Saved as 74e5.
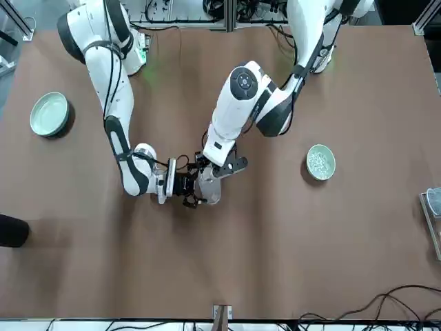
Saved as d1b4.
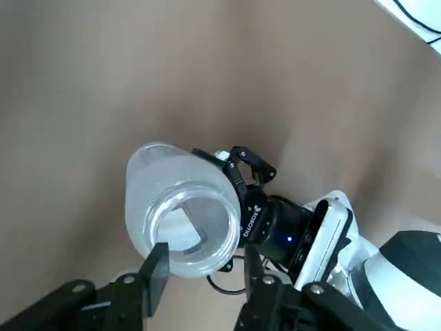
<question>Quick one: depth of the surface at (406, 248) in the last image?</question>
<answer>It's about 28 cm away.</answer>
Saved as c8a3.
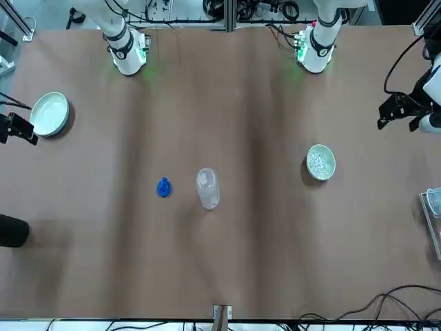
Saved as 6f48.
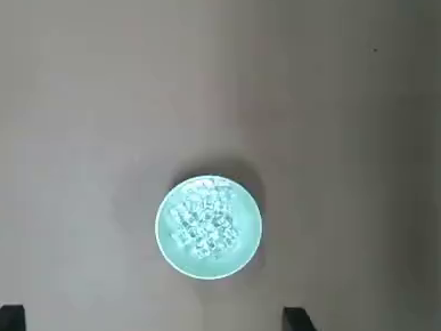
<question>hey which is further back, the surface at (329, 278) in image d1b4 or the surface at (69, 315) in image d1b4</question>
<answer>The more distant is the surface at (329, 278) in image d1b4.</answer>
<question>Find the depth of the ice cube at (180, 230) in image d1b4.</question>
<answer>Looks like 18 cm.</answer>
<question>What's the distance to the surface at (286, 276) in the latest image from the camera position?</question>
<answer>63 cm from the camera.</answer>
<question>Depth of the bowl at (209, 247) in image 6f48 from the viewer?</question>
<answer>I'd estimate 60 cm.</answer>
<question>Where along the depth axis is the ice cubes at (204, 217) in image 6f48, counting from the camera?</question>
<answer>It's 59 cm away.</answer>
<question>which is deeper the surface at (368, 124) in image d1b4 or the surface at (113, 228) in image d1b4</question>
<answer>The surface at (368, 124) in image d1b4 is farther.</answer>
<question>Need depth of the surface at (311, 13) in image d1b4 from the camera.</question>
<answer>43 cm from the camera.</answer>
